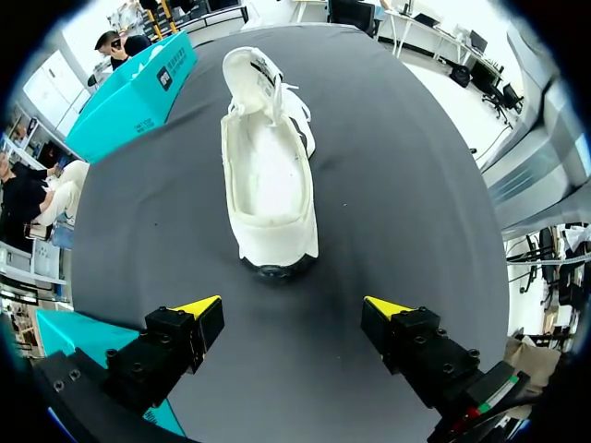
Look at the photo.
- Euclidean distance the spot at (341, 88) to the spot at (392, 264) (m): 0.34
- depth excess of the spot at (341, 88) over the spot at (360, 182) (m): 0.06
- closer to camera (the spot at (343, 161) vs the spot at (283, 342)): spot at (283, 342)
- viewer distance to the spot at (457, 260) (m): 0.21
- the spot at (170, 259) depth value (m): 0.23
- the spot at (392, 264) distance to camera (m): 0.22
- Distance (the spot at (343, 161), the spot at (457, 260)) (m): 0.23
